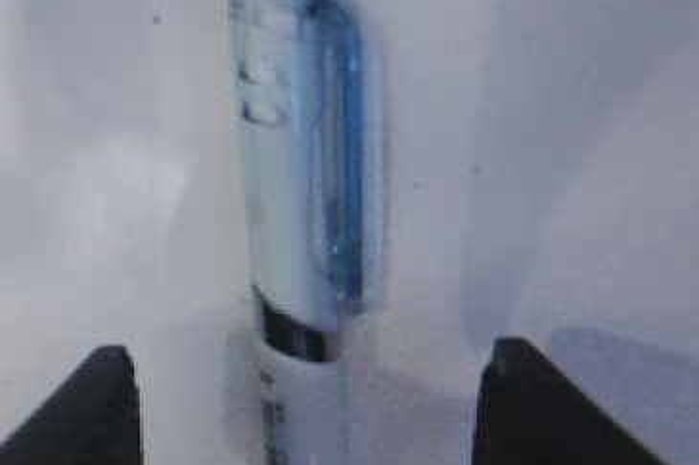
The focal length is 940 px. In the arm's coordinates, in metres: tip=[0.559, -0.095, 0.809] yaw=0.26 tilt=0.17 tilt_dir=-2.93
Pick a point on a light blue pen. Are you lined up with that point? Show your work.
Light blue pen: pixel (295, 44)
Going straight down, the gripper lands at: (304, 356)
Offset right in the image: about -0.003 m
Offset up in the image: about 0.041 m
Image right, in the arm's axes = (cos(yaw), sin(yaw)) = (cos(0.26), sin(0.26)) = (0.966, 0.257)
Image up, in the arm's axes = (-sin(yaw), cos(yaw)) = (-0.257, 0.966)
Move = offset right * image right + offset up * image up = -0.003 * (0.966, 0.257) + 0.041 * (-0.257, 0.966) = (-0.013, 0.039) m
Goal = tip + move = (0.559, -0.095) + (-0.013, 0.039) = (0.546, -0.056) m
Length of the move = sqrt((-0.013)^2 + 0.039^2) = 0.041 m
Lined up (within 0.02 m)? 0.041 >= 0.02, so no
